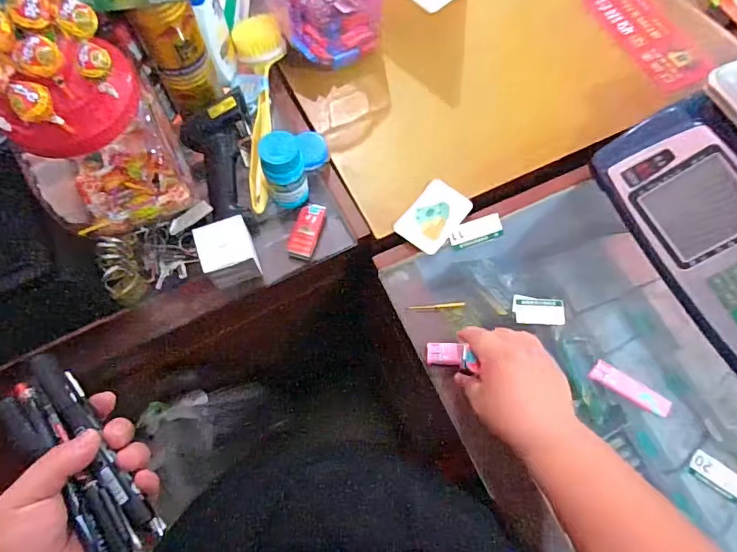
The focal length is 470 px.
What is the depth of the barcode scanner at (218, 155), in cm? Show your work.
Edge pixels: (195, 113), (237, 215)
True span ≈ 13.4 cm
Span in pixels = √((237 - 195)² + (215 - 113)²) = 110 px
Depth = focal length · true span / span in pixels = 470 · 13.4 / 110 = 57.3 cm
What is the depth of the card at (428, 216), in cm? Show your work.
Edge pixels: (454, 188), (412, 245)
True span ≈ 8.4 cm
Span in pixels = √((454 - 412)² + (245 - 188)²) = 71 px
Depth = focal length · true span / span in pixels = 470 · 8.4 / 71 = 55.6 cm
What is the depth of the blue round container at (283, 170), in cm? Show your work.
Edge pixels: (274, 130), (295, 209)
True span ≈ 9.5 cm
Span in pixels = √((295 - 274)² + (209 - 130)²) = 82 px
Depth = focal length · true span / span in pixels = 470 · 9.5 / 82 = 54.5 cm
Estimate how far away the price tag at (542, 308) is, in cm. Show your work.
Edge pixels: (511, 308), (565, 314)
True span ≈ 6.2 cm
Span in pixels = √((565 - 511)² + (314 - 308)²) = 54 px
Depth = focal length · true span / span in pixels = 470 · 6.2 / 54 = 54.0 cm
